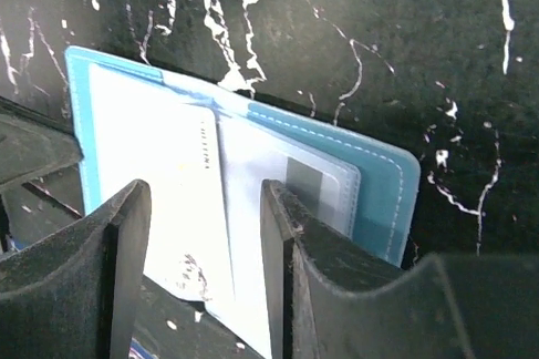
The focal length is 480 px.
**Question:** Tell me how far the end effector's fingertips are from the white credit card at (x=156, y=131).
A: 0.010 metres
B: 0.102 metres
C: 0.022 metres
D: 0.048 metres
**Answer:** D

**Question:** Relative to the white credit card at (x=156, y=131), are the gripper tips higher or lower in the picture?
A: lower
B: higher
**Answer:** A

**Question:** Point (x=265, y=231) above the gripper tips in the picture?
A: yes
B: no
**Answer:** B

